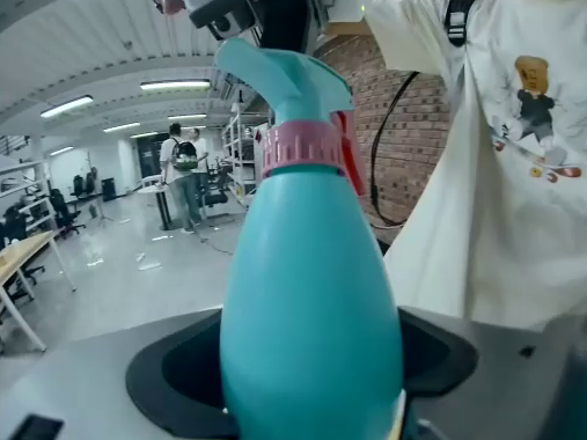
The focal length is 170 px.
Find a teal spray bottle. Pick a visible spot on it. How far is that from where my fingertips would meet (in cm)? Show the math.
Where the fingertips would meet: at (319, 303), depth ≈ 11.0 cm
Teal spray bottle: at (310, 342), depth ≈ 5.4 cm
Ahead = object depth - fingertip depth = 5.4 - 11.0 = -5.6 cm
Right of the fingertips ≈ -0.7 cm
Down from the fingertips ≈ -1.2 cm
Total distance = √(ahead² + right² + down²) = √((-5.6)² + (-0.7)² + (-1.2)²) = 5.8 cm
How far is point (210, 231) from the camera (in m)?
2.661
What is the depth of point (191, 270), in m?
1.781
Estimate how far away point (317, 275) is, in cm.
6.2
